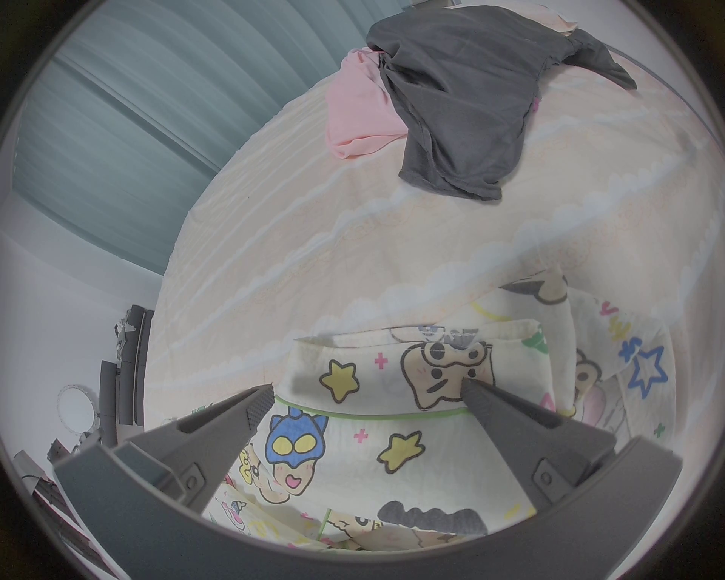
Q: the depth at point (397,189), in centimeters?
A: 14.3
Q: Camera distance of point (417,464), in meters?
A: 0.065
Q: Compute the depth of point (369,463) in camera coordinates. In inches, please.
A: 2.9
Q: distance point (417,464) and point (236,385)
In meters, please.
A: 0.172
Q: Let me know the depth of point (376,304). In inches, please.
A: 4.7
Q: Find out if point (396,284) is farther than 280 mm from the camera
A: no
